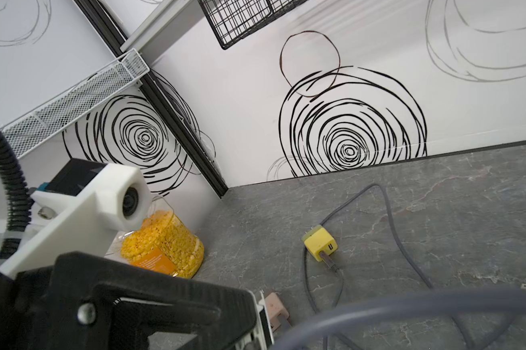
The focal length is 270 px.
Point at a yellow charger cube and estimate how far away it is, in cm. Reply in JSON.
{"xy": [319, 241], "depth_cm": 42.9}
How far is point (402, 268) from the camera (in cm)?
35.4
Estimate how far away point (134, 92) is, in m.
0.697
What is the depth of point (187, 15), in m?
0.544
